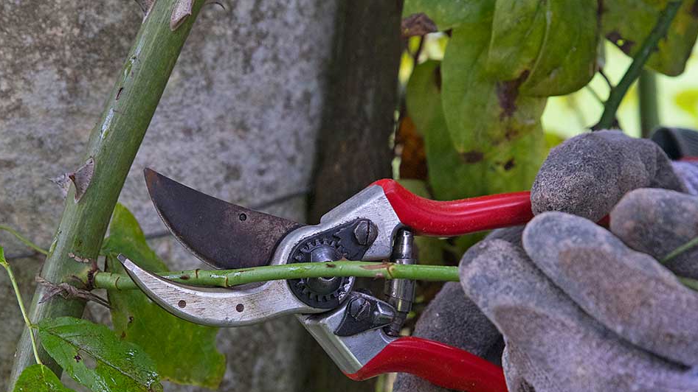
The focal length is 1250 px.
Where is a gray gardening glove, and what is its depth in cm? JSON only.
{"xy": [462, 324], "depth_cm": 52.1}
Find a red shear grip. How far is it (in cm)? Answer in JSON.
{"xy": [438, 368], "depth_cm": 48.2}
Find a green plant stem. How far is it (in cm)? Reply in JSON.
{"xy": [288, 274], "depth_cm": 42.3}
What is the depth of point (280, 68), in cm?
55.0
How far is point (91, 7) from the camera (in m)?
0.502
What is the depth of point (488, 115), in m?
0.550
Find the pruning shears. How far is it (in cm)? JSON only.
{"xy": [335, 296], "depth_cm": 47.7}
